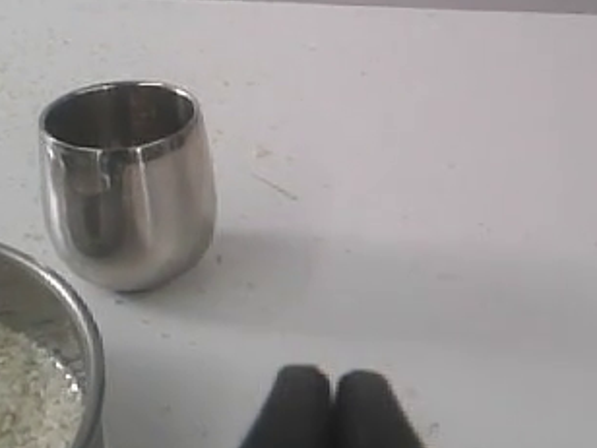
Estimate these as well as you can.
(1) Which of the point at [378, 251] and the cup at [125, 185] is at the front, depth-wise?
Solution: the cup at [125, 185]
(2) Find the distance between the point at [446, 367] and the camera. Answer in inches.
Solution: 14.9 inches
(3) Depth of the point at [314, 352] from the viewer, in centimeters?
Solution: 38.8 centimeters
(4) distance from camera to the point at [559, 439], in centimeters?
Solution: 34.6 centimeters
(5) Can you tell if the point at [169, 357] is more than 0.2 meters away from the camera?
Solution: yes
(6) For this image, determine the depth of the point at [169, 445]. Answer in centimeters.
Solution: 34.9 centimeters
